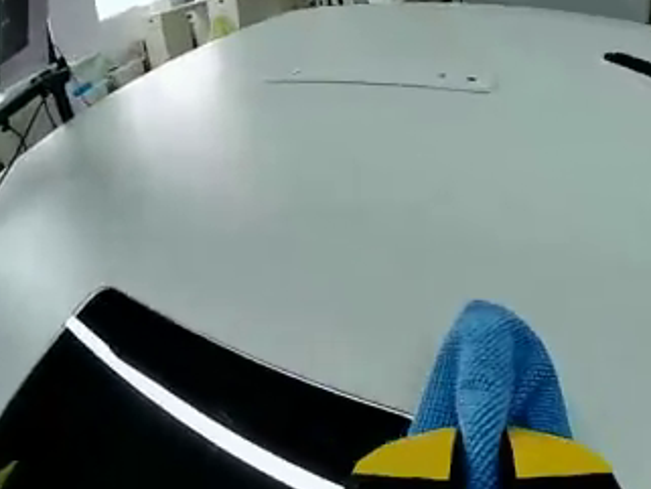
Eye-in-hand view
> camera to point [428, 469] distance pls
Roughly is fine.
Its depth is about 8 centimeters.
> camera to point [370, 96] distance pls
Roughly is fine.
Its depth is about 42 centimeters.
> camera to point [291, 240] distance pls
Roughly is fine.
Its depth is about 25 centimeters.
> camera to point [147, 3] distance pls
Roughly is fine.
Its depth is about 431 centimeters.
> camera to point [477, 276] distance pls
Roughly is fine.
Its depth is about 20 centimeters.
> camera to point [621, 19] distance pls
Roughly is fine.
Its depth is about 70 centimeters.
